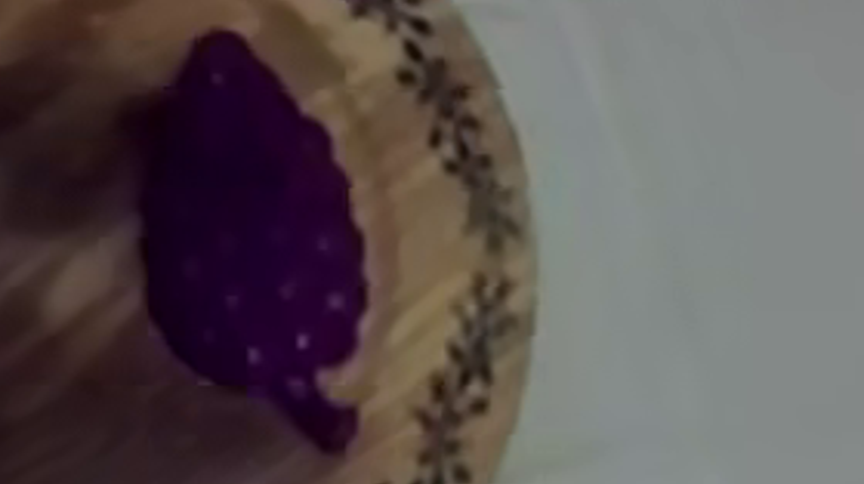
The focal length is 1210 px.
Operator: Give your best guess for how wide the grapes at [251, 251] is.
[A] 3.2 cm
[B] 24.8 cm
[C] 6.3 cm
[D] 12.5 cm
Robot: C
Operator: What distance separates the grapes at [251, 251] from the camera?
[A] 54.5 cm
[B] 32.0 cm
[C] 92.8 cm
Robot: B
